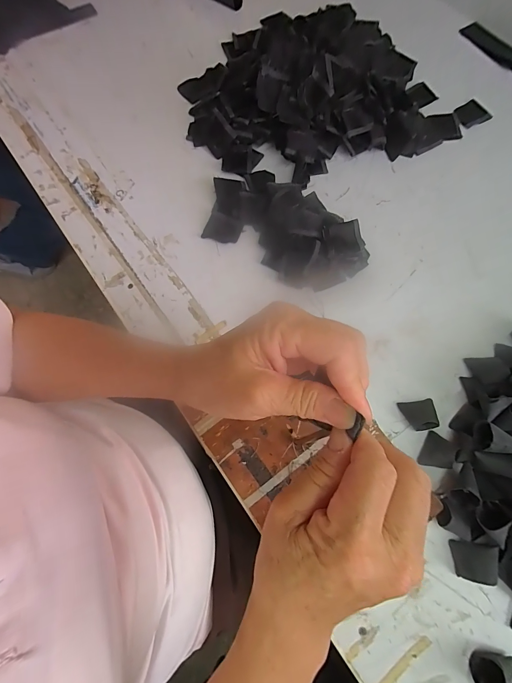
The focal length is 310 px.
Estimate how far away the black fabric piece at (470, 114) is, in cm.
53.6
